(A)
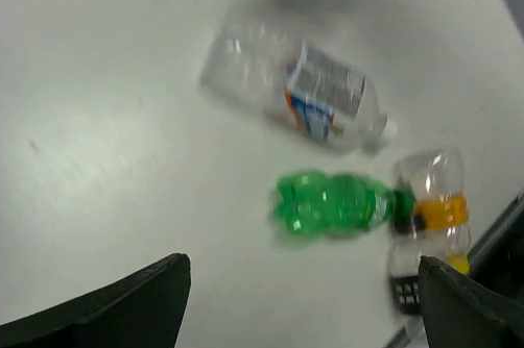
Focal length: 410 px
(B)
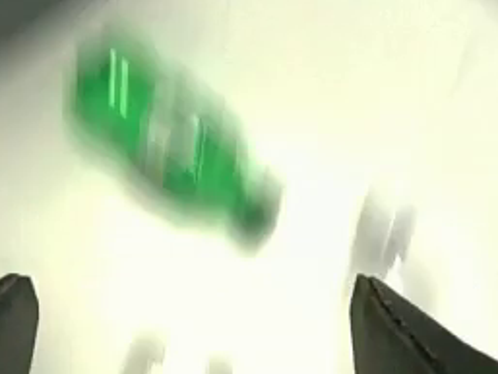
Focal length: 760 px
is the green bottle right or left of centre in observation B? left
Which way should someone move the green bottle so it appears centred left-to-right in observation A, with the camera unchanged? left
